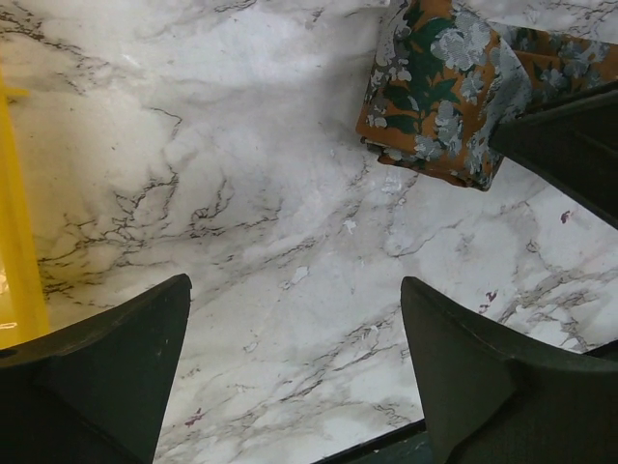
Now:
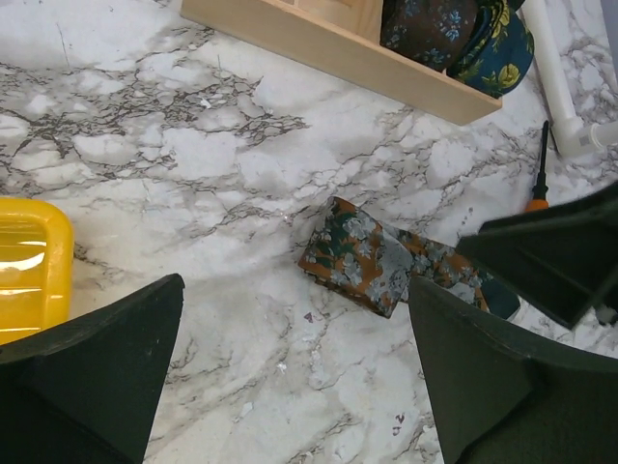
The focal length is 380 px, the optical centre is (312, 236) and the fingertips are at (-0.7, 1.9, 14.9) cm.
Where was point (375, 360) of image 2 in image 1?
[475, 224]
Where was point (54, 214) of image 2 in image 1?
out of view
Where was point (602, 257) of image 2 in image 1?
out of view
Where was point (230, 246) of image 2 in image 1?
[281, 31]
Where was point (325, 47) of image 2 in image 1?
out of view
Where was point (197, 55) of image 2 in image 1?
out of view
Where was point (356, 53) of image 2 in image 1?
out of view
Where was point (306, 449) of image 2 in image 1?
[371, 322]
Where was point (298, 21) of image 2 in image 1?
out of view
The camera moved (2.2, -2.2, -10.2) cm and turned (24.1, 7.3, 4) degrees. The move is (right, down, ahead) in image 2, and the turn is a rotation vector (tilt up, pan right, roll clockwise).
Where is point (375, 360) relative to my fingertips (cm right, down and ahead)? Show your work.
Same point in image 1: (475, 224)
Lens distortion: small
With the camera's turn undone = (475, 224) rotated by (-24.1, -7.3, -4) degrees = (434, 378)
Parallax in x = 434 - 375 = 59 px
Pixels from centre = 434 - 312 = 122 px
Depth = (focal length · move right - pixels from centre · move ahead) / parallax = (380 · 2.2 - 122 · (-10.2)) / 59 = (836 - (-1244.4)) / 59 = 2080.4 / 59 = 35.3 cm
Right of the camera = (x - centre x) · depth / focal length = (375 - 312) · 35.3 / 380 = 5.9 cm
Down from the camera = (y - centre y) · depth / focal length = (360 - 236) · 35.3 / 380 = 11.5 cm
Offset = (right, down, depth) - fingertips = (5.9, 11.5, 35.3) - (-0.7, 1.9, 14.9) = (6.6, 9.6, 20.4) cm
Is that point where the fingertips would close? no
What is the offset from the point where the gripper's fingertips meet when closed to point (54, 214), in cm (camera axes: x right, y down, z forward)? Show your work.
Same point in image 1: out of view, so can't triangulate
Depth by eye ≈ 20.0 cm
Right of the camera ≈ -13.8 cm
Down from the camera ≈ -1.2 cm
Offset = (right, down, depth) - fingertips = (-13.8, -1.2, 20.0) - (-0.7, 1.9, 14.9) = (-13.1, -3.1, 5.1) cm
Is that point where the fingertips would close? no
